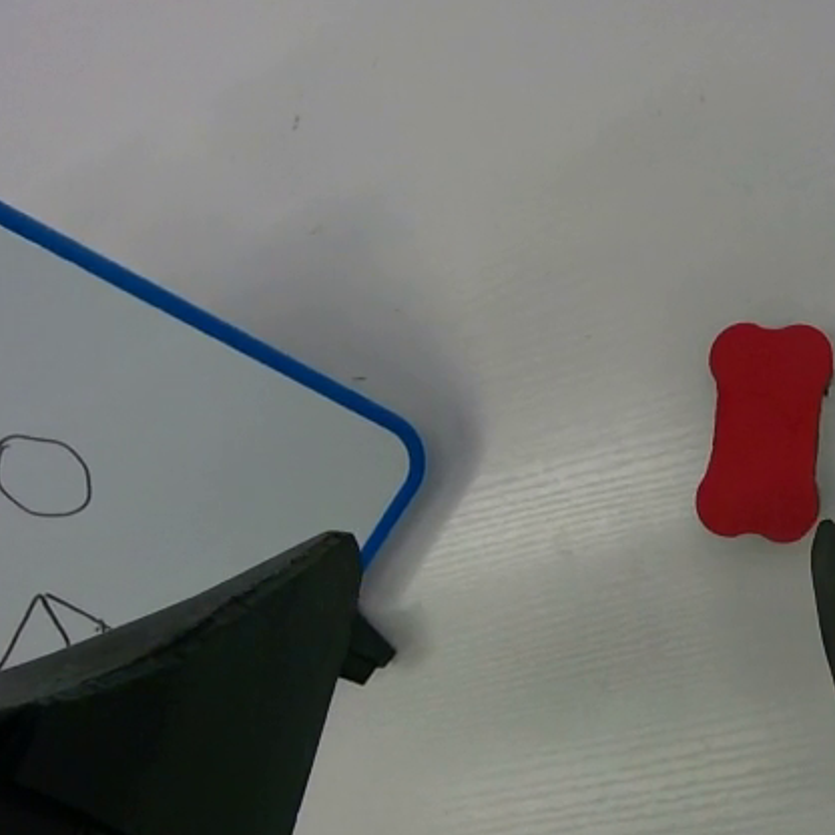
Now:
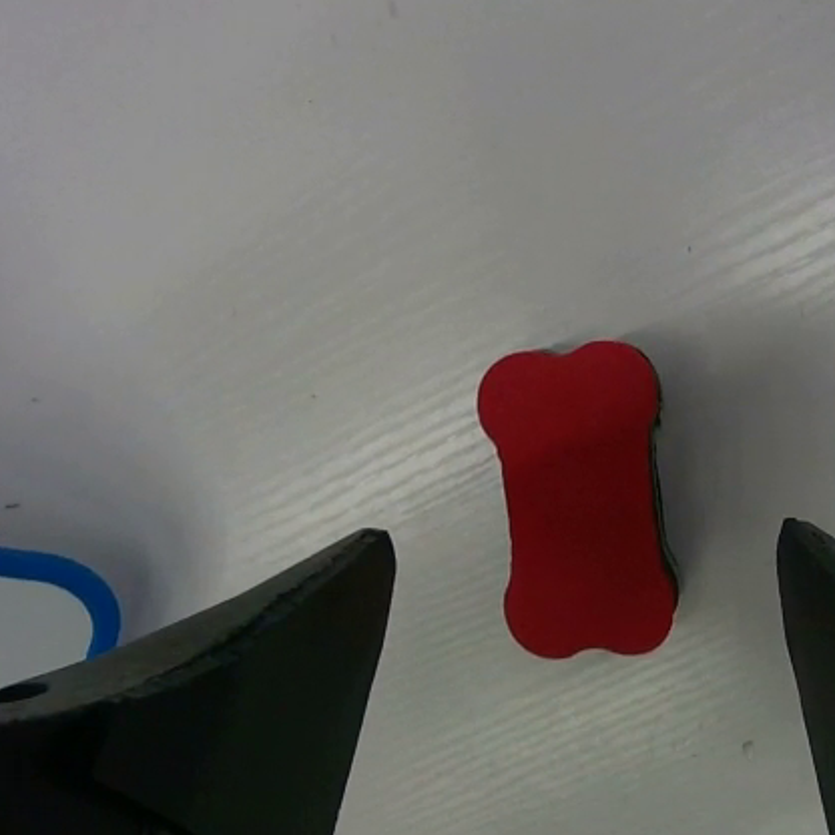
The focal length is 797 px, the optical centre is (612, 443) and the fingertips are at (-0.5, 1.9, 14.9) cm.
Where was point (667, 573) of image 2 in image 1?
[815, 491]
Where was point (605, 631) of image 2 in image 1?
[763, 523]
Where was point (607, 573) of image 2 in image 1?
[773, 481]
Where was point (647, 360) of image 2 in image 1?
[829, 344]
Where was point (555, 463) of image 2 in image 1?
[753, 401]
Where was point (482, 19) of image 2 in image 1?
[760, 112]
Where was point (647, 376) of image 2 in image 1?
[827, 354]
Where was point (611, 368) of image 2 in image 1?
[803, 344]
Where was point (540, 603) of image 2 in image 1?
[722, 495]
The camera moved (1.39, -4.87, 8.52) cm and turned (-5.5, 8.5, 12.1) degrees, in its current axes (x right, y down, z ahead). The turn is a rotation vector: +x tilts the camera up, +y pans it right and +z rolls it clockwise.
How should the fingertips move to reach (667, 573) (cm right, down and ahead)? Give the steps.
Same point in image 1: (815, 491)
Lens distortion: small
Corrected for the turn = (815, 491) rotated by (5.5, -8.5, -12.1) degrees = (691, 384)
Parallax in y = 384 - 573 = -189 px
Pixels from centre = 384 - 443 = -59 px
Depth = (focal length × move down - pixels from centre × move ahead) / parallax = (797 × (-4.87) - (-59) × 8.52) / (-189) = (-3881.39 - (-502.68)) / (-189) = -3378.71 / (-189) = 17.9 cm
Right of the camera = (x - centre x) × depth / focal length = (667 - 612) × 17.9 / 797 = 1.2 cm
Down from the camera = (y - centre y) × depth / focal length = (573 - 443) × 17.9 / 797 = 2.9 cm
Offset = (right, down, depth) - fingertips = (1.2, 2.9, 17.9) - (-0.5, 1.9, 14.9) = (1.7, 1.0, 3.0) cm
Would the fingertips close on that exact spot? no
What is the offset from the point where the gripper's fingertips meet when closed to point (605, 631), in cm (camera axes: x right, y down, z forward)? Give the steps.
Same point in image 1: (763, 523)
Lens distortion: small
Corrected for the turn = (763, 523) rotated by (5.5, -8.5, -12.1) degrees = (649, 426)
Parallax in y = 426 - 631 = -205 px
Pixels from centre = 426 - 443 = -17 px
Depth = (focal length × move down - pixels from centre × move ahead) / parallax = (797 × (-4.87) - (-17) × 8.52) / (-205) = (-3881.39 - (-144.84)) / (-205) = -3736.55 / (-205) = 18.2 cm
Right of the camera = (x - centre x) × depth / focal length = (605 - 612) × 18.2 / 797 = -0.2 cm
Down from the camera = (y - centre y) × depth / focal length = (631 - 443) × 18.2 / 797 = 4.3 cm
Offset = (right, down, depth) - fingertips = (-0.2, 4.3, 18.2) - (-0.5, 1.9, 14.9) = (0.3, 2.4, 3.3) cm
Would the fingertips close on that exact spot? no
